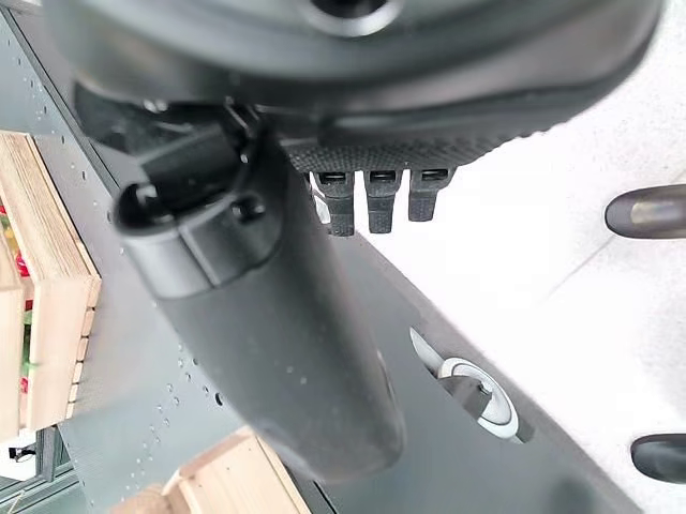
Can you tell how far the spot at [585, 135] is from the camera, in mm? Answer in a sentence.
From the viewpoint of this photo, the spot at [585, 135] is 496 millimeters away.
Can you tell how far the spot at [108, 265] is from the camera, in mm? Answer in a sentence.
From the viewpoint of this photo, the spot at [108, 265] is 408 millimeters away.
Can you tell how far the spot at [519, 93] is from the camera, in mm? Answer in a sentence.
From the viewpoint of this photo, the spot at [519, 93] is 63 millimeters away.
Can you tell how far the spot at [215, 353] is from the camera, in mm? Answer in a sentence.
From the viewpoint of this photo, the spot at [215, 353] is 61 millimeters away.
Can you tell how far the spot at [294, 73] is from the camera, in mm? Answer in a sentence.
From the viewpoint of this photo, the spot at [294, 73] is 51 millimeters away.
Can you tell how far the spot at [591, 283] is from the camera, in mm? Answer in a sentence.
From the viewpoint of this photo, the spot at [591, 283] is 514 millimeters away.
